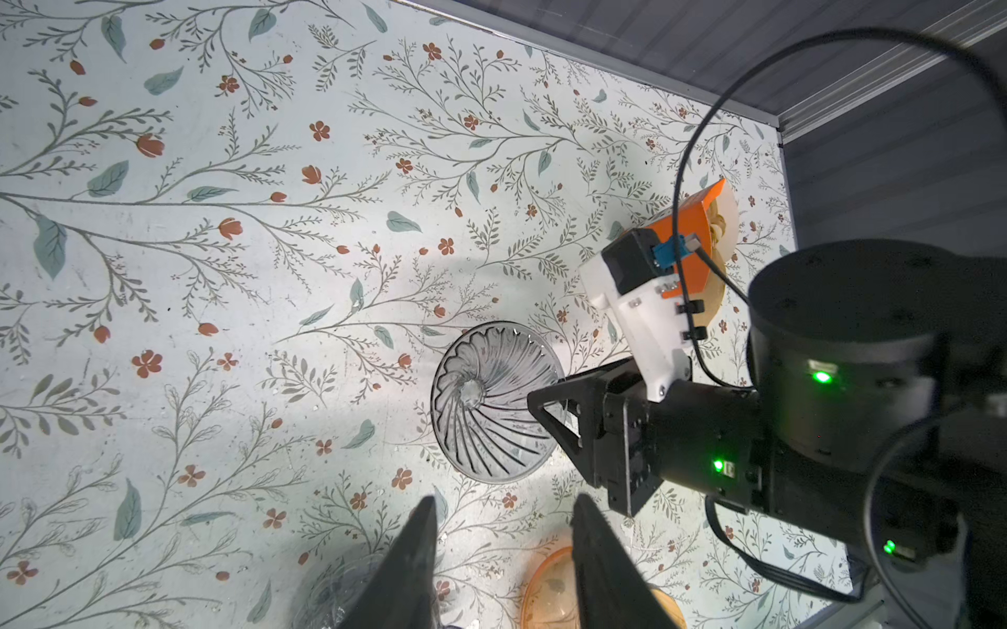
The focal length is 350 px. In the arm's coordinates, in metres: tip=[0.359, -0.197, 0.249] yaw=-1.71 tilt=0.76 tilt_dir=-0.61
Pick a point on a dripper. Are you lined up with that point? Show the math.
Dripper: pixel (486, 402)
Where the gripper would land if lowered vertically: (391, 430)
Gap right in the picture ≈ 0.079 m
Gap up in the picture ≈ 0.021 m
Picture right, in the arm's axes = (cos(yaw), sin(yaw)) = (cos(-1.71), sin(-1.71)) = (-0.139, -0.990)
Picture up, in the arm's axes = (-sin(yaw), cos(yaw)) = (0.990, -0.139)
Move = gap right × picture right + gap up × picture up = 0.079 × (-0.139, -0.990) + 0.021 × (0.990, -0.139) = (0.010, -0.081) m
New position = tip + move = (0.359, -0.197) + (0.010, -0.081) = (0.369, -0.278) m
Length of the move = √(0.010² + (-0.081)²) = 0.082 m
Lined up (within 0.02 m)? 0.082 ≥ 0.02, so no
